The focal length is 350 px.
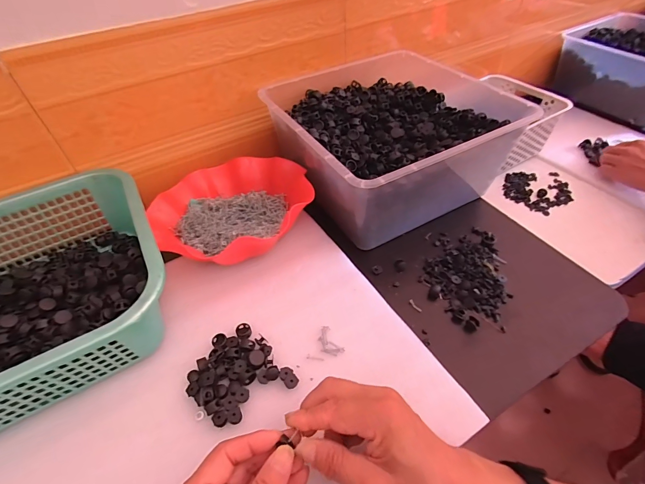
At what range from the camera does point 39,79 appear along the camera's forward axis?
409 millimetres

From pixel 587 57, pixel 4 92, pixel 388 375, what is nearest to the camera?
pixel 388 375

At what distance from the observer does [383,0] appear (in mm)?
567

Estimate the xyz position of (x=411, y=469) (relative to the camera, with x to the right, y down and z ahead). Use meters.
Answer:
(0.062, 0.158, 0.240)

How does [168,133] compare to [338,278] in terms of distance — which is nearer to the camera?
[338,278]

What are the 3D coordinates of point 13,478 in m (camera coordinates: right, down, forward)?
(-0.285, 0.218, 0.319)

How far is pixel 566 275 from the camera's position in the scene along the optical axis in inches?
17.60

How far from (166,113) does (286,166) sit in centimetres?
18.8

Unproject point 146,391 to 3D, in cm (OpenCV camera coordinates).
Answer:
(-18.3, 15.5, 36.0)

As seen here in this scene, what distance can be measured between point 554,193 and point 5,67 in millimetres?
908

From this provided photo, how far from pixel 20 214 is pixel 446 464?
0.580 meters

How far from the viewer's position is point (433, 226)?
52.2 centimetres

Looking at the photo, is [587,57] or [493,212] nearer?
[493,212]

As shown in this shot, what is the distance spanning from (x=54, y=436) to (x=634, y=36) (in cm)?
154.4

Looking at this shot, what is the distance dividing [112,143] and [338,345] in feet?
1.361

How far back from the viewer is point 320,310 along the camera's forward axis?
0.412 m

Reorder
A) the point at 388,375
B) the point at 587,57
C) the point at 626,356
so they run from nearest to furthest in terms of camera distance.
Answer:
1. the point at 388,375
2. the point at 626,356
3. the point at 587,57

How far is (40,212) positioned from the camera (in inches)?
18.68

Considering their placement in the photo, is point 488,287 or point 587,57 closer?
point 488,287

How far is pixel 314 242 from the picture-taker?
482 millimetres

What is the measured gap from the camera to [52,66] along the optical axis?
407mm

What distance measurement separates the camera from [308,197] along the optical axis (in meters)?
0.453

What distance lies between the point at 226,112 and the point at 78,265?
12.24 inches
